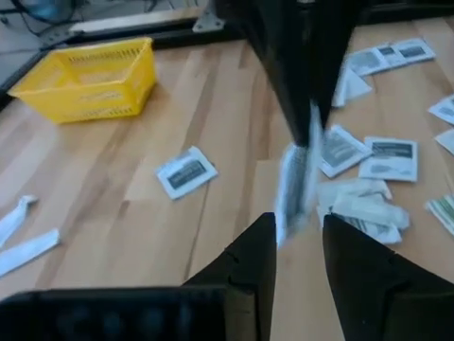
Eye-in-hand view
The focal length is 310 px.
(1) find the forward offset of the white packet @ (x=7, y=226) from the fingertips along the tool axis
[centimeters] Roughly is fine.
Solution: I'd say 16 cm.
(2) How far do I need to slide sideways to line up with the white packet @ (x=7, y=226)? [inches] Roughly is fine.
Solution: Probably 11 in to the left.
